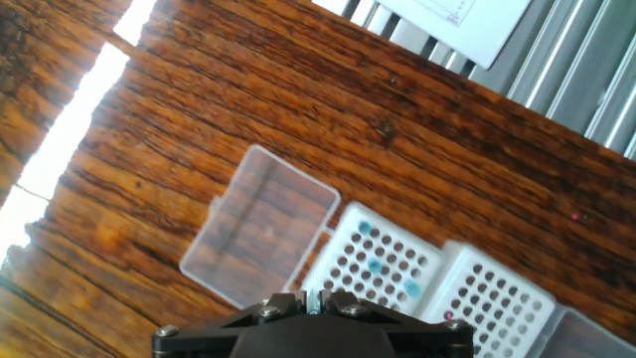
1. Work out how far the surface at (x=431, y=70) is from the surface at (x=497, y=32). Roughly is fine.
7 centimetres
2. how far away is the surface at (x=258, y=264) from the camera in this shot
Roughly is fine.
39 centimetres
3. I want to know how far the surface at (x=279, y=277) is from the surface at (x=289, y=105). Roughly is fine.
15 centimetres
4. Depth to the surface at (x=254, y=79), please. Roughly is fine.
40 centimetres
5. Give me the range from the camera to the surface at (x=289, y=105). Roughly is fine.
40 centimetres
6. From where this photo was taken, how far away is the surface at (x=431, y=70)? Roughly is fine.
40 centimetres
7. How far is the surface at (x=254, y=79) away from the surface at (x=258, y=264)? Roughly is fine.
16 centimetres
